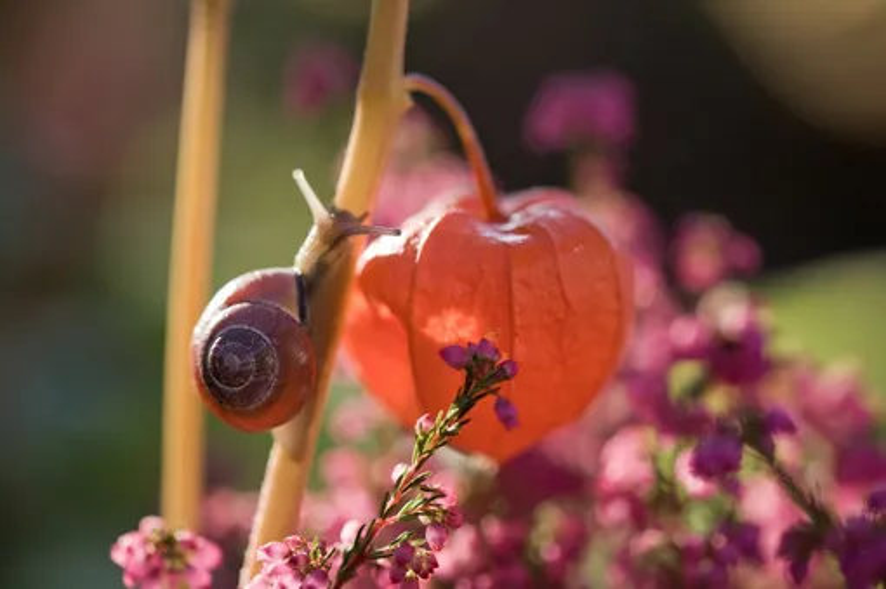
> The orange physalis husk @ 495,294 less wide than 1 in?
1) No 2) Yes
1) No
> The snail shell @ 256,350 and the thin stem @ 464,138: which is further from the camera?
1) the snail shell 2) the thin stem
2) the thin stem
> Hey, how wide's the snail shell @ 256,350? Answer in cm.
2.0 cm.
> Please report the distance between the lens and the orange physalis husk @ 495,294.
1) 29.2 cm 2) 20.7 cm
1) 29.2 cm
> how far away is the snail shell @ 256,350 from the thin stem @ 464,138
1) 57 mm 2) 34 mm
1) 57 mm
